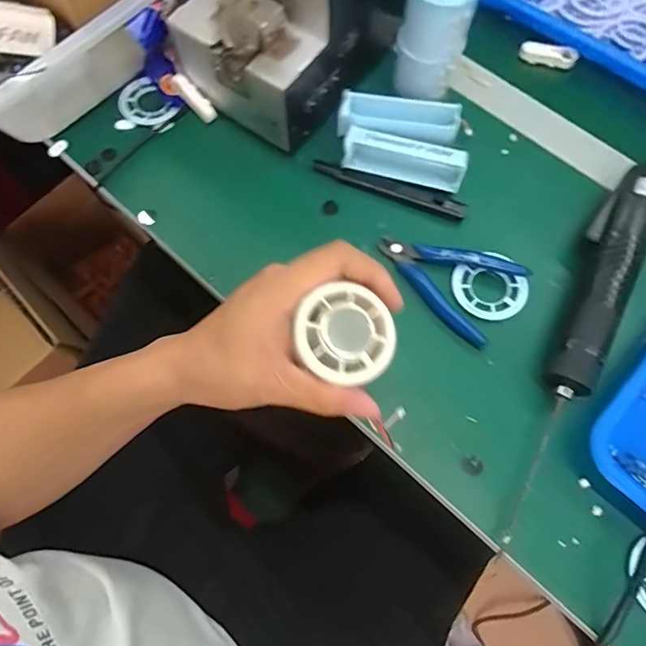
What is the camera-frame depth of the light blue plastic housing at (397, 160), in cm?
41.6
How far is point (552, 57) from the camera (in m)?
0.463
